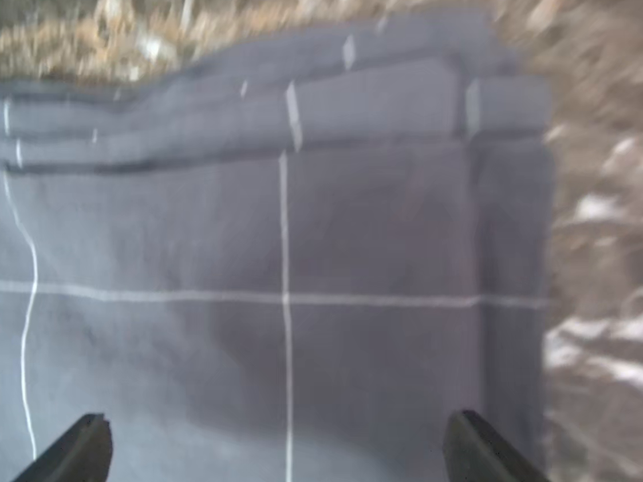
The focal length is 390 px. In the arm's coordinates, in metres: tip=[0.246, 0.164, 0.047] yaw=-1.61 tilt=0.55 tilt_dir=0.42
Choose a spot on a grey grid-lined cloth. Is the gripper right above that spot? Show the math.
Grey grid-lined cloth: at (343, 293)
Where the gripper would land: (300, 386)
Offset right in the picture ≈ 0.014 m
Offset up in the picture ≈ 0.029 m
Picture right, in the arm's axes = (cos(yaw), sin(yaw)) = (cos(-1.61), sin(-1.61)) = (-0.039, -0.999)
Picture up, in the arm's axes = (-sin(yaw), cos(yaw)) = (0.999, -0.039)
Move = offset right × picture right + offset up × picture up = 0.014 × (-0.039, -0.999) + 0.029 × (0.999, -0.039) = (0.028, -0.015) m
Target = tip + move = (0.246, 0.164) + (0.028, -0.015) = (0.274, 0.149) m
Length of the move = √(0.028² + (-0.015)²) = 0.032 m
Lined up (within 0.02 m)? 0.032 ≥ 0.02, so no
